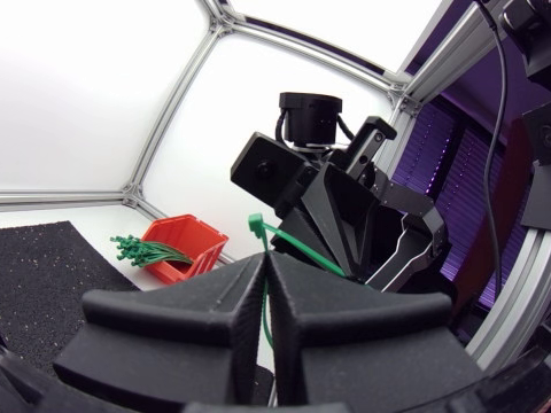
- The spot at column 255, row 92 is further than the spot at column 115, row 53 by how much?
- 11.7 inches
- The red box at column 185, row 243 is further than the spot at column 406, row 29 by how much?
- 11.4 inches
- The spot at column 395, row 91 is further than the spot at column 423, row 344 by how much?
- 25.8 inches
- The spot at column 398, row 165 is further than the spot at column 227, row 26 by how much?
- 63.5 inches
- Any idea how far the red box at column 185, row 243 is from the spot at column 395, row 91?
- 31.3 inches
